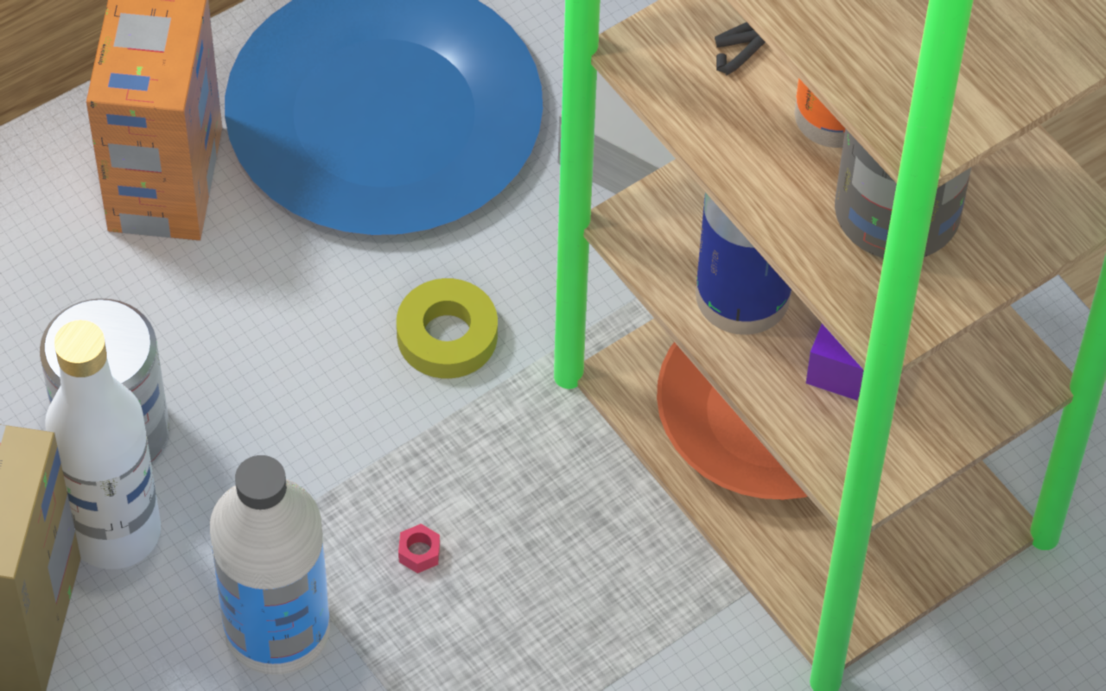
What depth does the camera see point <322, 638> at? Answer in a sentence.

From the viewpoint of this photo, point <322, 638> is 2.22 metres away.

At what distance from the camera does the bottle at <102, 453> appear? Answer in a sentence.

Looking through the camera, the bottle at <102, 453> is about 2.14 metres away.

What depth would a depth sensor at the camera report for the plate at <383, 110>? Answer in a sentence.

The distance between the lens and the plate at <383, 110> is 2.45 metres.

Estimate how far the box at <155, 117> lies from point <759, 564> in the physical scene. Answer in a sentence.

The Euclidean distance from point <759, 564> to the box at <155, 117> measures 0.49 metres.

Distance from the bottle at <102, 453> to the plate at <383, 110>? Answer in a sentence.

The actual distance between the plate at <383, 110> and the bottle at <102, 453> is close to 0.42 metres.

